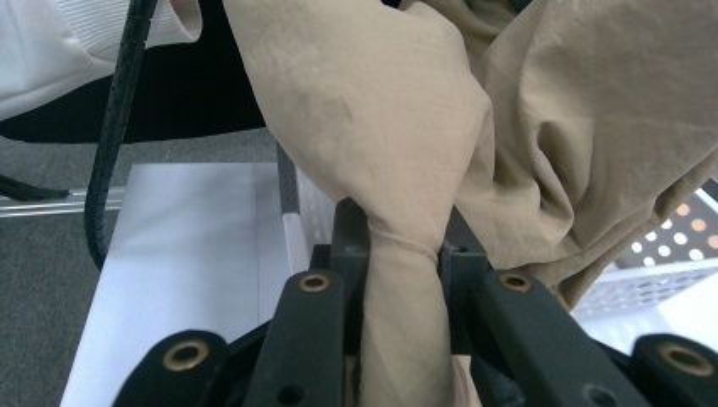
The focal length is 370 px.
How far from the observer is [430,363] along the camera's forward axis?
0.070 m

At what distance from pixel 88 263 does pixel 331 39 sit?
1.145 metres

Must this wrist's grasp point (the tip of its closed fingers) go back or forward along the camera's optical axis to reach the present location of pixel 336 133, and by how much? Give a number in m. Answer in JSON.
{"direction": "back", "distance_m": 0.022}

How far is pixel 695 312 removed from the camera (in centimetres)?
29.0

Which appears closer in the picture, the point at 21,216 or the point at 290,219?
the point at 290,219

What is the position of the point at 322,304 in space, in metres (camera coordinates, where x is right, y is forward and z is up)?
(-0.006, 0.065, -0.018)

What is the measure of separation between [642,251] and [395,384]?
318 millimetres

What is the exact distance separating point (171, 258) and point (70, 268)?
3.051 feet

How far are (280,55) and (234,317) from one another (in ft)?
0.640

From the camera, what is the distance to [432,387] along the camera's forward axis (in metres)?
0.069

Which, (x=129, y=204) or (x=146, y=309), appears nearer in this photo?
(x=146, y=309)

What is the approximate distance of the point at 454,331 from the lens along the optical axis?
81 millimetres

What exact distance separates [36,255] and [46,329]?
0.235 meters

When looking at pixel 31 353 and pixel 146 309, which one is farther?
pixel 31 353

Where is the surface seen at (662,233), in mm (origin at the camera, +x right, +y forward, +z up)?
(234, 280, -23)

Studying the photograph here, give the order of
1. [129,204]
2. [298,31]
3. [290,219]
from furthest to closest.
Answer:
[129,204]
[290,219]
[298,31]

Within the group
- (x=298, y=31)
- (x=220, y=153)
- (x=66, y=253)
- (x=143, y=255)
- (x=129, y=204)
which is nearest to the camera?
(x=298, y=31)

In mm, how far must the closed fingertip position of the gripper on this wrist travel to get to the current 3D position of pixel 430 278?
36

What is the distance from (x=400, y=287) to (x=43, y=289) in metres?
1.168

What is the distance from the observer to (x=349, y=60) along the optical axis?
92 mm

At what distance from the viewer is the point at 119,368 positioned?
0.217m

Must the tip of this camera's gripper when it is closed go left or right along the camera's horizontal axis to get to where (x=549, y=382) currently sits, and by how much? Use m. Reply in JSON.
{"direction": "right", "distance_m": 0.017}

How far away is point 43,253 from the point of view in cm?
97.2

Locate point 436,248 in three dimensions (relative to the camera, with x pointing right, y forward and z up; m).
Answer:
(0.018, 0.083, -0.010)

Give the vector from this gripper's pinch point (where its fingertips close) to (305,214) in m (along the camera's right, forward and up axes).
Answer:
(-0.040, 0.105, 0.000)

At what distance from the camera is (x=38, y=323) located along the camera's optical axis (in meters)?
0.858

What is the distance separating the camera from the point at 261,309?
0.823ft
